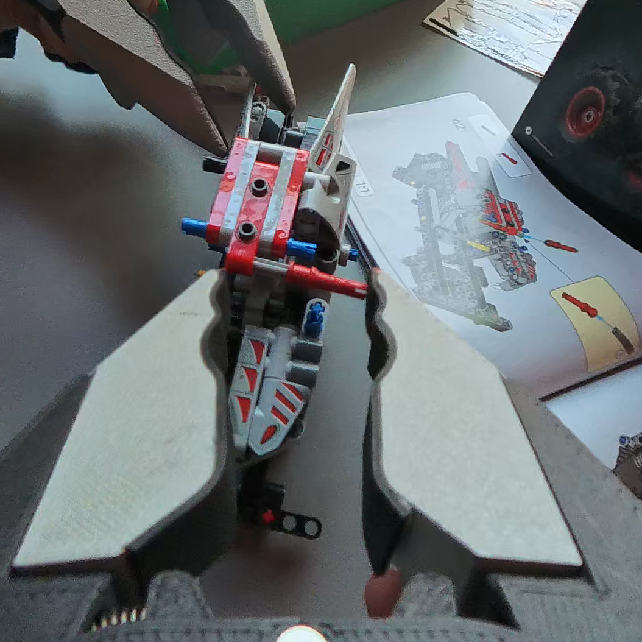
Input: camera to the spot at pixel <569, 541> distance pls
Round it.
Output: It's about 7 cm away.
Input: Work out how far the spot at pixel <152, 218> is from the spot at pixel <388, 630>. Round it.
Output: My estimate is 24 cm.
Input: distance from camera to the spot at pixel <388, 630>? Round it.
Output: Somewhere near 5 cm.
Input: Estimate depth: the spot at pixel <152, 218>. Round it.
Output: The depth is 25 cm.
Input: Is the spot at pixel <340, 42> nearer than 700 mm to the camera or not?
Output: Yes.
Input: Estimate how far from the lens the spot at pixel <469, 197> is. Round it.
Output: 28 cm from the camera.
